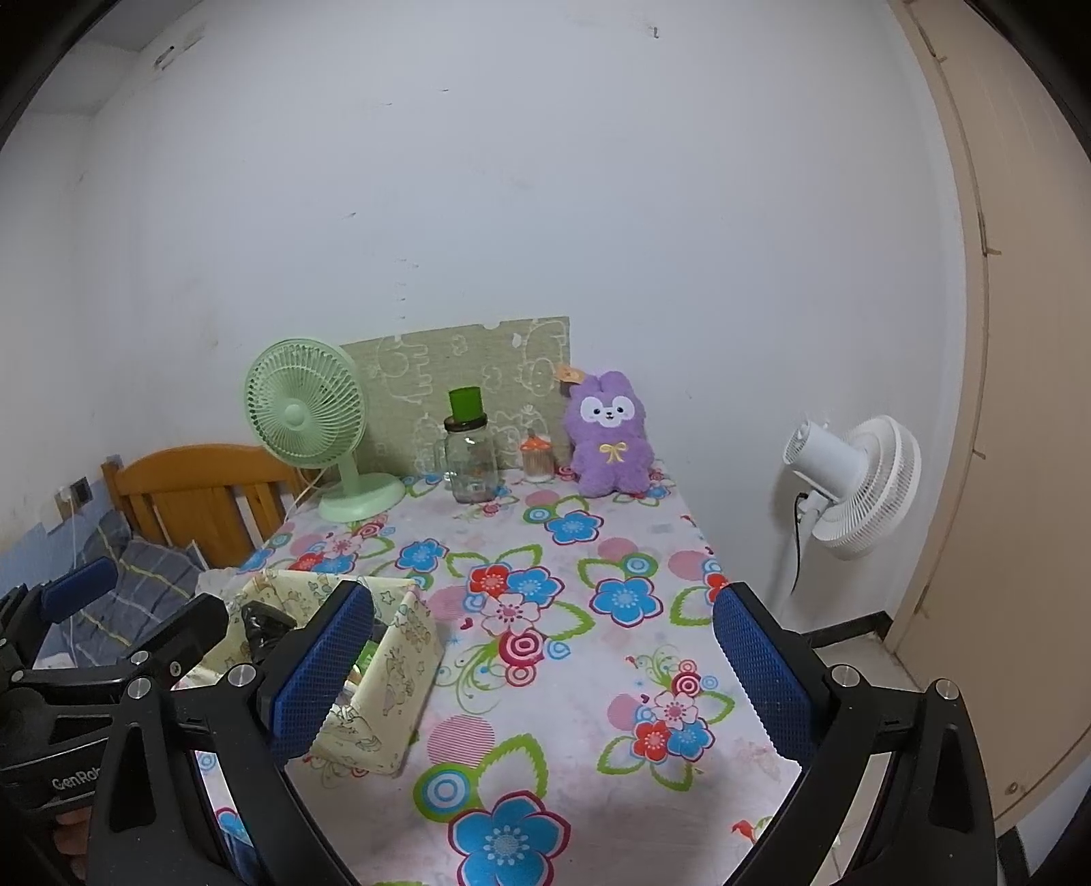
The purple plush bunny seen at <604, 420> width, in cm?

12.2 centimetres

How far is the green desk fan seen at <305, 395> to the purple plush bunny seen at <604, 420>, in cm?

47.5 centimetres

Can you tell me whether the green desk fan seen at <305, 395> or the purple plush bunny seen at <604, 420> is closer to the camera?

the green desk fan

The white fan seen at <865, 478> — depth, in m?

0.593 metres

